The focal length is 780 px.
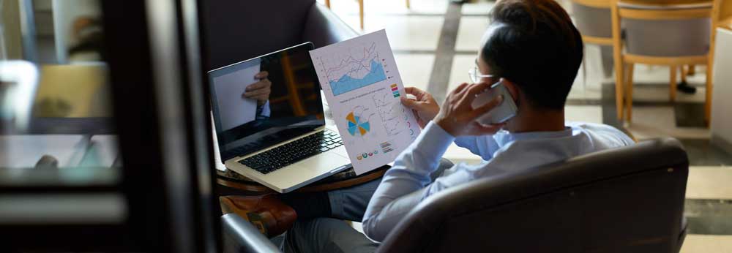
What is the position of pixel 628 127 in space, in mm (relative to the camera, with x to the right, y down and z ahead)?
(1207, 5, 3566)

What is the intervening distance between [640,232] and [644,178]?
11 cm

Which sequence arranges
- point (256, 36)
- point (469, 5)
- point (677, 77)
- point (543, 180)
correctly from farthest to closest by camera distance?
point (469, 5), point (677, 77), point (256, 36), point (543, 180)

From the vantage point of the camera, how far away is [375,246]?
1617 mm

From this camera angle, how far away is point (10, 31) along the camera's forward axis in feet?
0.95

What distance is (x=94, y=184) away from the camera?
0.97ft

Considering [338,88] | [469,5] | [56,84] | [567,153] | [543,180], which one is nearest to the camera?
[56,84]

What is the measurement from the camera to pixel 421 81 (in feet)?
13.7

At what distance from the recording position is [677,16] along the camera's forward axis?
3.31m

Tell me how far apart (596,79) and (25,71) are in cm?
412

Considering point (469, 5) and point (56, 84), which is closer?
point (56, 84)

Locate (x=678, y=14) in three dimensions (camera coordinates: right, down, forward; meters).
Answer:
(1.33, -0.48, 3.31)

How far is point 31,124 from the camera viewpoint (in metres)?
0.30

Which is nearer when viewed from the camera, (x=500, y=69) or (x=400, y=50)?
(x=500, y=69)

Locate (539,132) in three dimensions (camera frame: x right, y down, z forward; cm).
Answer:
(31, 1, 138)

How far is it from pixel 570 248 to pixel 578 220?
0.05 meters

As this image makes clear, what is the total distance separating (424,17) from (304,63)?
141 inches

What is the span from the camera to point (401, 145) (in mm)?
1774

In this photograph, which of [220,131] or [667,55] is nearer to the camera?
[220,131]

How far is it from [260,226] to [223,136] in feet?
0.89

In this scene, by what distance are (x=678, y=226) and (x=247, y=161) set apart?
38.8 inches

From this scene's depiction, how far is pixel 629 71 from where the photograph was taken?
144 inches

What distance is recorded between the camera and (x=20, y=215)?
12.0 inches
